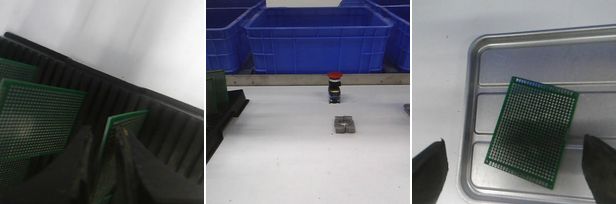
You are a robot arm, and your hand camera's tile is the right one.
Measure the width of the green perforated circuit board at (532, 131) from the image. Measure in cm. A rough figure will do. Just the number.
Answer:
6
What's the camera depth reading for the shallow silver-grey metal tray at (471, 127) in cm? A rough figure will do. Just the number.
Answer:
19
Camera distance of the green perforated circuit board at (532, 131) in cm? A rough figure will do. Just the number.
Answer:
18
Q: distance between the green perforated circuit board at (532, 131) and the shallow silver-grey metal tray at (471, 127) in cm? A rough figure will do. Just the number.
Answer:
6
